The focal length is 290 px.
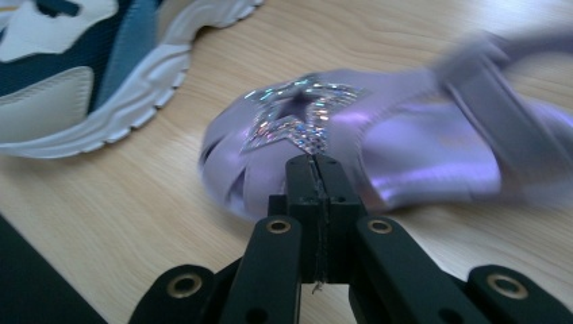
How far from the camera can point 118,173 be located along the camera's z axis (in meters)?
0.163

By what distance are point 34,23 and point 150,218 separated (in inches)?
4.44

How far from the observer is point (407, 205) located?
13.3cm

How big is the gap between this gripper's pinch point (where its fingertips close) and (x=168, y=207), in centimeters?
8.1

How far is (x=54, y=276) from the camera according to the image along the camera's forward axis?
0.138 m

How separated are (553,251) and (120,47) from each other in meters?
0.226

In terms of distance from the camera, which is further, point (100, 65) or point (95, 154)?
point (95, 154)

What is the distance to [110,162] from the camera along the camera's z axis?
0.167m

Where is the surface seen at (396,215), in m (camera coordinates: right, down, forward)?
(0.049, 0.024, 0.131)

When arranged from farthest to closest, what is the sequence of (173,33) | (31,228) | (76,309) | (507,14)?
(507,14)
(173,33)
(31,228)
(76,309)

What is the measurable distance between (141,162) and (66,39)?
69mm

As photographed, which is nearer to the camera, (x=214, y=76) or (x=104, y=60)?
(x=104, y=60)

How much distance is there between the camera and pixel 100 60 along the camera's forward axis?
0.479 ft

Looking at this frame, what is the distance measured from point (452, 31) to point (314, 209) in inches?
7.36

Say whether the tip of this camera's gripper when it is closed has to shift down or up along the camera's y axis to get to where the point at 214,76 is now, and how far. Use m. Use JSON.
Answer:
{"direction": "up", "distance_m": 0.063}

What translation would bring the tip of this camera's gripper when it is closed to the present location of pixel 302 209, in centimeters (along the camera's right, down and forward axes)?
(-0.4, 0.6, -3.4)

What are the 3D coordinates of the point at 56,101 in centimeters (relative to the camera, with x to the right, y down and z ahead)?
(-11.1, -2.9, 14.0)

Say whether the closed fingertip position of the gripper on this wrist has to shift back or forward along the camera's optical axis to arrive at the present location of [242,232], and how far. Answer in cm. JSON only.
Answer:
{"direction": "forward", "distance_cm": 2.6}

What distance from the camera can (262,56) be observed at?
0.651ft

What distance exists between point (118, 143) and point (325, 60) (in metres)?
0.138

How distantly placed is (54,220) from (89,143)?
4.4 centimetres

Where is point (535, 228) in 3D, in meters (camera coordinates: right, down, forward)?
(0.114, 0.031, 0.133)

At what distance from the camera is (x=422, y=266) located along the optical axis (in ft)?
0.188

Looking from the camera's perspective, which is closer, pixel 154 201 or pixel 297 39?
pixel 154 201

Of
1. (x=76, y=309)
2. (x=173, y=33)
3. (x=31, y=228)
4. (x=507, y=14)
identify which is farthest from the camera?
(x=507, y=14)

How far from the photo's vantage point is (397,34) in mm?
199

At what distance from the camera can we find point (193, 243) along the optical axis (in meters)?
0.141
